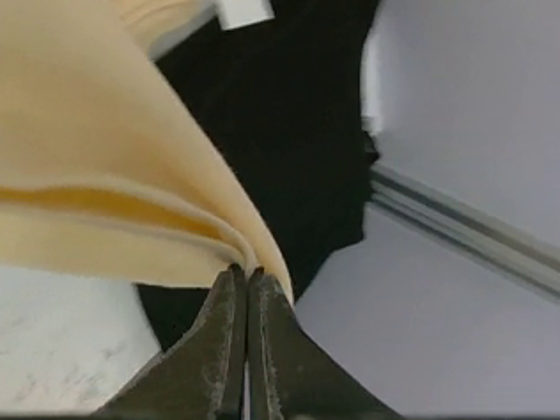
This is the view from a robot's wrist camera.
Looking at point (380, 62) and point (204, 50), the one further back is point (380, 62).
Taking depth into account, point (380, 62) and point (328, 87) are 10.7 cm apart.
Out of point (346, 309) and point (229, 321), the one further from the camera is point (346, 309).
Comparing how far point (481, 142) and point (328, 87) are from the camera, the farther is point (481, 142).
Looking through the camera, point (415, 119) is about 55.9 cm away.
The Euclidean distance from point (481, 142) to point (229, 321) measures 44.8 cm.
